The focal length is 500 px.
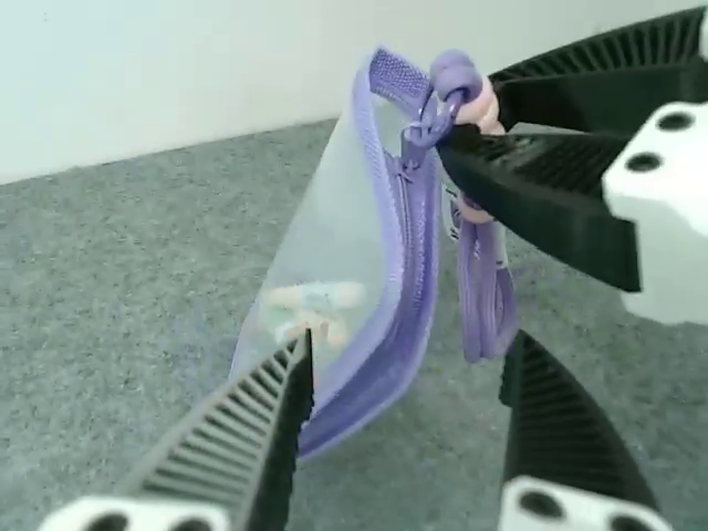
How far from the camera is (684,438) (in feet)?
1.044

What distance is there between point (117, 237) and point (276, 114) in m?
0.197

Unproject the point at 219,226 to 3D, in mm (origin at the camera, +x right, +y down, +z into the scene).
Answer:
(-107, -32, 406)

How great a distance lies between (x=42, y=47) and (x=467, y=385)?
386 millimetres

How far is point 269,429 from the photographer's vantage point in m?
0.094

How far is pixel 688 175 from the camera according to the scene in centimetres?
8.1

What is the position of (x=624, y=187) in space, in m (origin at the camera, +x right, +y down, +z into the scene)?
(0.046, -0.013, 0.085)

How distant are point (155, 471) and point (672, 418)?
0.349m

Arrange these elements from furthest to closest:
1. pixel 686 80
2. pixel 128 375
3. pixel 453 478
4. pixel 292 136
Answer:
pixel 292 136 → pixel 128 375 → pixel 453 478 → pixel 686 80

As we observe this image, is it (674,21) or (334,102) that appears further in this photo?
(334,102)

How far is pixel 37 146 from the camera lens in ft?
1.350

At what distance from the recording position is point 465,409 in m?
0.319

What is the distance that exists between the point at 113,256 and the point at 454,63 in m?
0.327

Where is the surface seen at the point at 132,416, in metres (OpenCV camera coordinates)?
(-0.131, 0.090, 0.300)

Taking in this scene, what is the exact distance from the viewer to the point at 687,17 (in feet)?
0.386

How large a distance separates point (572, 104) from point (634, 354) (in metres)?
0.285

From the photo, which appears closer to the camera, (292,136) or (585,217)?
(585,217)

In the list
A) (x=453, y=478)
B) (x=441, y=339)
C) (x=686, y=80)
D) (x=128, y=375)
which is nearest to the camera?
(x=686, y=80)

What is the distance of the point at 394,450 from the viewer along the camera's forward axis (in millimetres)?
298

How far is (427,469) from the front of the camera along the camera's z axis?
294 millimetres

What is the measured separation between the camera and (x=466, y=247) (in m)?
0.169

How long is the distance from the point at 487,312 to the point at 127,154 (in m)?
0.389

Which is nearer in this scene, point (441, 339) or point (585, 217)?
point (585, 217)
